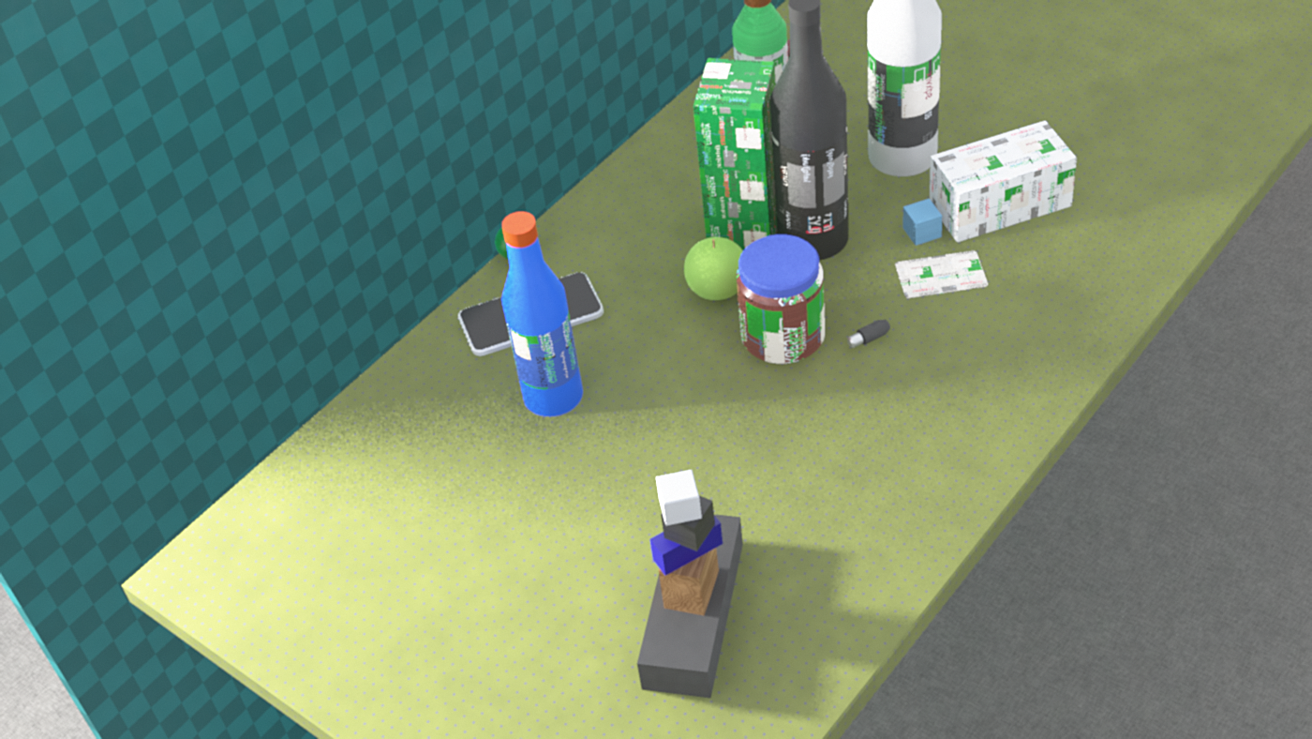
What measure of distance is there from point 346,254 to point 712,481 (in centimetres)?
70.5

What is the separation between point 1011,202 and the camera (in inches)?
72.34

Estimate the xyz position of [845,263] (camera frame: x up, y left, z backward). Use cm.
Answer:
(11.1, -20.0, -184.6)

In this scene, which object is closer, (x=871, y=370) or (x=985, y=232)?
(x=871, y=370)

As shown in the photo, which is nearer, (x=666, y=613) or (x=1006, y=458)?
(x=666, y=613)

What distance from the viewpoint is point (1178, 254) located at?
181.0 centimetres

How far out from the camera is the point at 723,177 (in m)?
1.797

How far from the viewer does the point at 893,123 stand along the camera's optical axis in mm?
1881

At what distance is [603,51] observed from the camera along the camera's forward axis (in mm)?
2417

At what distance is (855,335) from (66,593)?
95.5 centimetres

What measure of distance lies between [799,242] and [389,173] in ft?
2.148

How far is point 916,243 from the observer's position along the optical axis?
6.080 feet

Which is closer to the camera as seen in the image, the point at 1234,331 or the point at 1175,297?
the point at 1175,297

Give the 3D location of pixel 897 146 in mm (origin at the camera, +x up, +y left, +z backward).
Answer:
(241, -262, -1902)

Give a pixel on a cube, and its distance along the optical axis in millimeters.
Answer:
(678, 497), 1415 millimeters

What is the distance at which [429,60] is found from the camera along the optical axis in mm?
2134

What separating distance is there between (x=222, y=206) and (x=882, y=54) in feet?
2.442

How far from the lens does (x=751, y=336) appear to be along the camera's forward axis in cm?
174.1
